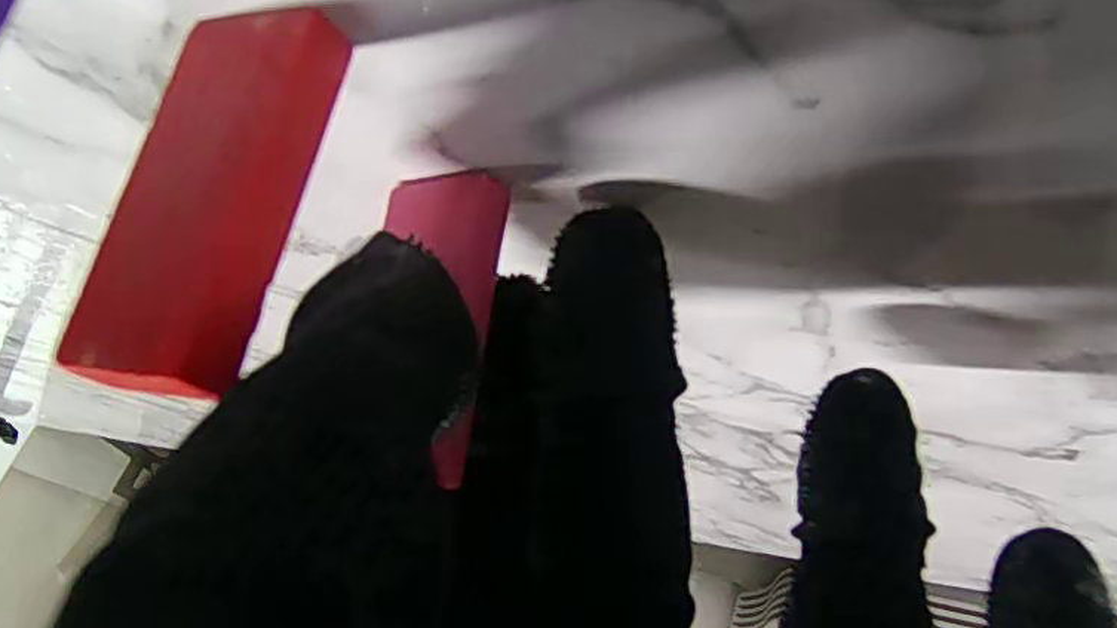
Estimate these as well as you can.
Is the red domino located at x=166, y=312 too broad to fit between fingers with a 0.3 inches opening?
Answer: Yes
To place the red domino at the horizontal centre of the image, should we move it left or right?
Answer: Right
